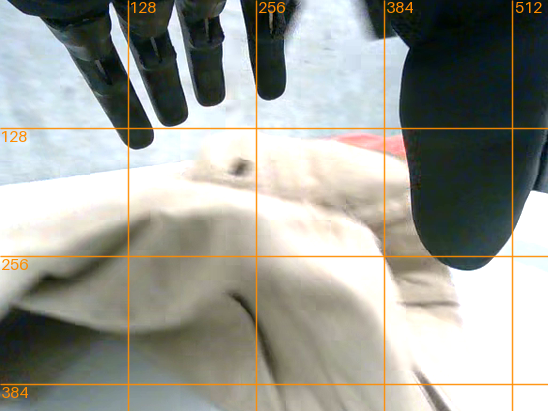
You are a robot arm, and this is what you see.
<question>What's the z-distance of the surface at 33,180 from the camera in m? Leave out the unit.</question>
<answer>0.637</answer>
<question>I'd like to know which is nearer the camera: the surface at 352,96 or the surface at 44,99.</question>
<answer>surface at 44,99</answer>
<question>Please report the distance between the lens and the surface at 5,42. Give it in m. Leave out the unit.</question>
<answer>0.568</answer>
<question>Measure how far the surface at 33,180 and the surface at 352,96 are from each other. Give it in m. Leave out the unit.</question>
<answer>0.802</answer>
